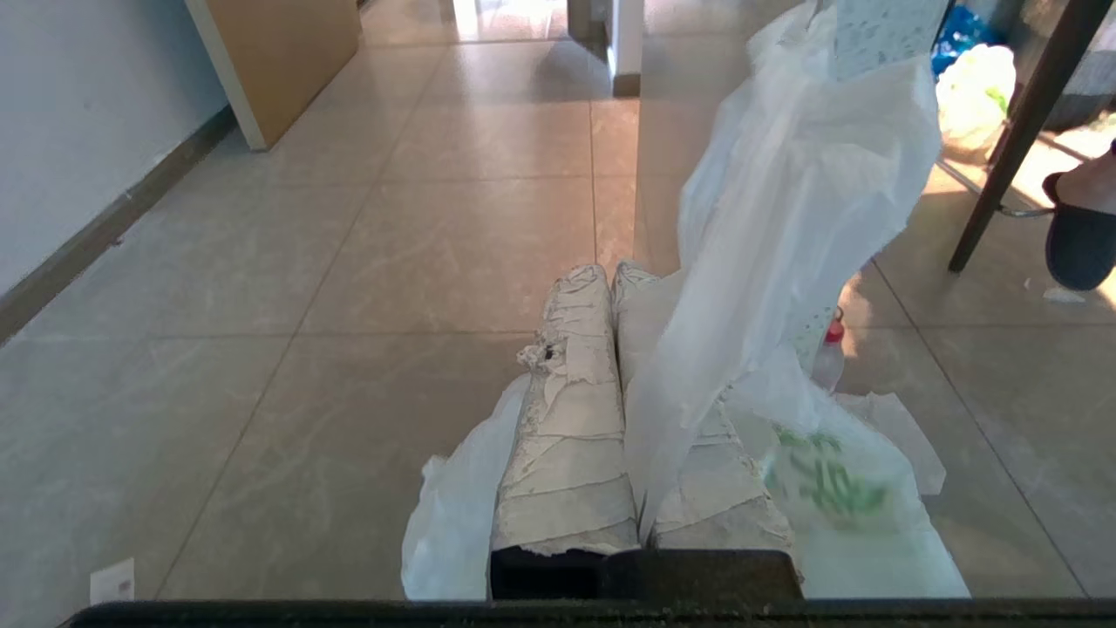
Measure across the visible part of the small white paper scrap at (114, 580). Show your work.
Actual span: about 6.0 cm
Opposite edges: (90, 584), (134, 578)
Span in the image = sqrt((134 - 90)^2 + (584 - 578)^2) = 44 px
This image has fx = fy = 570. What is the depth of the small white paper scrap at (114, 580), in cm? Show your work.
Depth = focal length * actual span / span in the image = 570 * 6.0 / 44 = 77.7 cm
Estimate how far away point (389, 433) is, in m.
0.94
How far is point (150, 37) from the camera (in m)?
1.55
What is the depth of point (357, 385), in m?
1.02
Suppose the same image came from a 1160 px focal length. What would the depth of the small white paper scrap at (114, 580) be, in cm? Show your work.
Depth = focal length * actual span / span in the image = 1160 * 6.0 / 44 = 158.2 cm
